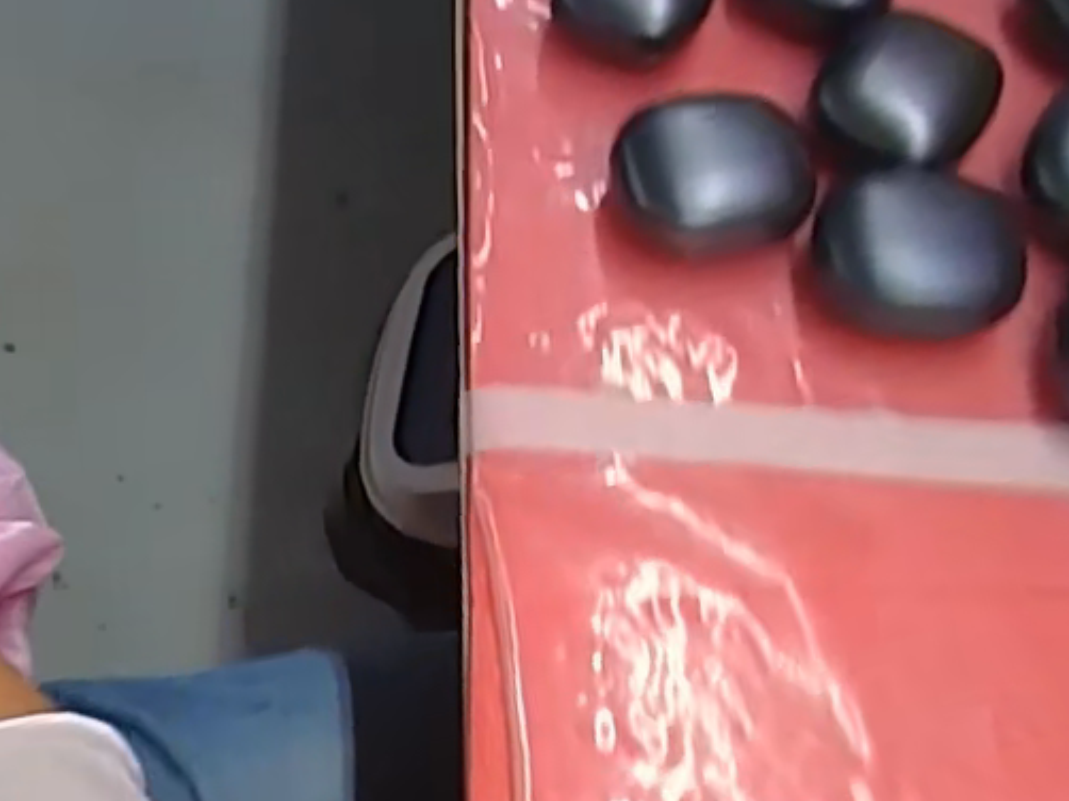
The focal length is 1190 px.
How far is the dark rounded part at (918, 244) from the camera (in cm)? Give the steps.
Edge pixels: (809, 254), (1026, 254)
Real size ≈ 6.3 cm
Apparent size = 1026 - 809 = 217 px
Depth = focal length · real size / apparent size = 1190 · 6.3 / 217 = 34.5 cm
